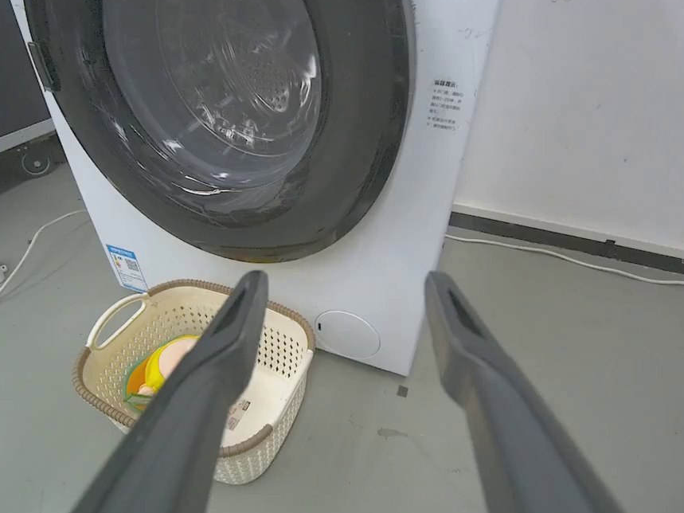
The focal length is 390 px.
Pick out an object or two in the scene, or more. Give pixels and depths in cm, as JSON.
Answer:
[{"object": "door", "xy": [361, 135], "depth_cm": 39.4}]

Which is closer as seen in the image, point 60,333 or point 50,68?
point 50,68

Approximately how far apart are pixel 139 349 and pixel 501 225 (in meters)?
0.880

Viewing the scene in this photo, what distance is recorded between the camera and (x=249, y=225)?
0.518 m

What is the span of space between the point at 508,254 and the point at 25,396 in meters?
1.054

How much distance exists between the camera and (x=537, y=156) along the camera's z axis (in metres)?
0.909

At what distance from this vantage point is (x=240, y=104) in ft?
1.678

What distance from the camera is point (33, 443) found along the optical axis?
0.574 m

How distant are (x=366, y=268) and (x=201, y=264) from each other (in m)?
0.299

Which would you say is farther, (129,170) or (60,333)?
(60,333)

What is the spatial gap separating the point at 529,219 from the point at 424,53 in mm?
749

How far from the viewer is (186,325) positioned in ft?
2.225

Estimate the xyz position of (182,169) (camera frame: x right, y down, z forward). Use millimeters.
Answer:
(-229, -126, 559)

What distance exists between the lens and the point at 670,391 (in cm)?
68.5

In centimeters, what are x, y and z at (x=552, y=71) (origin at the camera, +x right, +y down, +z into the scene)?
(43.0, -37.9, 80.1)

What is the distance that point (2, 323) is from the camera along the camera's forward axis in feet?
2.498

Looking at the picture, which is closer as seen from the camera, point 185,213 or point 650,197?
point 185,213

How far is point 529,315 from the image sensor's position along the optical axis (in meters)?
0.830
